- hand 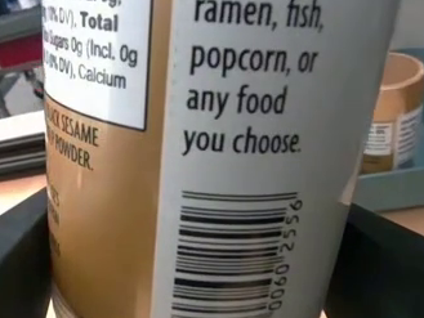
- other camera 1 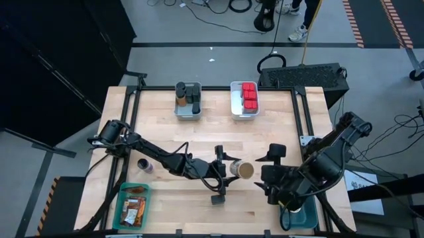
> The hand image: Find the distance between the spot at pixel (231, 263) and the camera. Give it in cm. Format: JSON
{"estimate_cm": 6.6}
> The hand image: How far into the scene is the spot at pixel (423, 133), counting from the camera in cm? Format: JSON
{"estimate_cm": 42.9}
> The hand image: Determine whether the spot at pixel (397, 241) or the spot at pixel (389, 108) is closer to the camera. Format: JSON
{"estimate": "spot at pixel (397, 241)"}
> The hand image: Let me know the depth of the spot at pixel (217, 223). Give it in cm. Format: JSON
{"estimate_cm": 6.3}
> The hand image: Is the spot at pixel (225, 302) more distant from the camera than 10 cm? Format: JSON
{"estimate": false}
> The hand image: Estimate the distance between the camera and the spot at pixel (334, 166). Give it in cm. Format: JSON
{"estimate_cm": 6.8}
